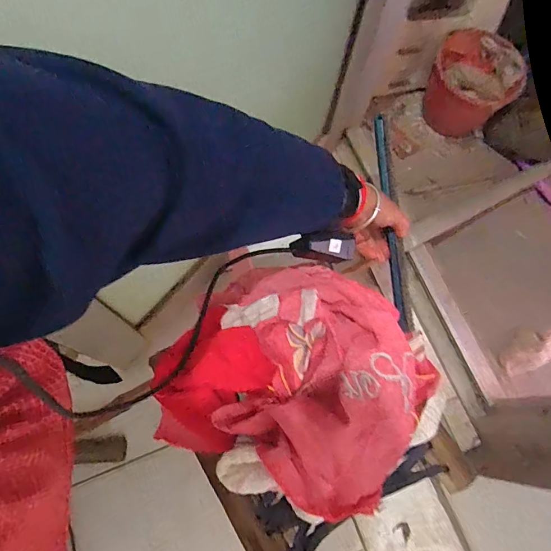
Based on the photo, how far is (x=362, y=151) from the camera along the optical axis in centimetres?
84.9

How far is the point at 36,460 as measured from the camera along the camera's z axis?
0.325 m

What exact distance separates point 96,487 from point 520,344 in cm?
81.8

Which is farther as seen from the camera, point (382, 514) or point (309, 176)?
point (382, 514)

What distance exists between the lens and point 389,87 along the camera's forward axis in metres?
0.981

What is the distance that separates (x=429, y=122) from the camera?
0.982 m

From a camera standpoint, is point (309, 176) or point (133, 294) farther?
point (133, 294)

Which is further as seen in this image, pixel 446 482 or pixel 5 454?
pixel 446 482

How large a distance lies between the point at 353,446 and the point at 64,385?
25.6 centimetres

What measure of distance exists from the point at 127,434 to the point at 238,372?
411mm

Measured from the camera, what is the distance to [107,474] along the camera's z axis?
621mm

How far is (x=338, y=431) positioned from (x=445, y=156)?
0.873 meters

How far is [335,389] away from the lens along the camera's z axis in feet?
1.075

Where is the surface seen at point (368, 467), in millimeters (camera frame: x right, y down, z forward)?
(78, 160, 334)

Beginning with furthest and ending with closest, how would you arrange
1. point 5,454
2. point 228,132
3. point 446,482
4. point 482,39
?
point 482,39 → point 446,482 → point 5,454 → point 228,132

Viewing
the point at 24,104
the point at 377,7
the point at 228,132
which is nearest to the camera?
the point at 24,104

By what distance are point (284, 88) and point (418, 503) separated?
0.671m

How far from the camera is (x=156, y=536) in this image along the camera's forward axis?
1.980 ft

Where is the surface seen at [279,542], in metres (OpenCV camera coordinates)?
(0.004, 0.250, 0.375)

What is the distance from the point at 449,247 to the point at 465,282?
0.283ft

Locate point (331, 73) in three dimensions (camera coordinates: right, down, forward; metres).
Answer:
(0.085, -0.306, 0.609)

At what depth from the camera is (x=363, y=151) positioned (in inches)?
33.48

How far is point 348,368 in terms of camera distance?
337mm
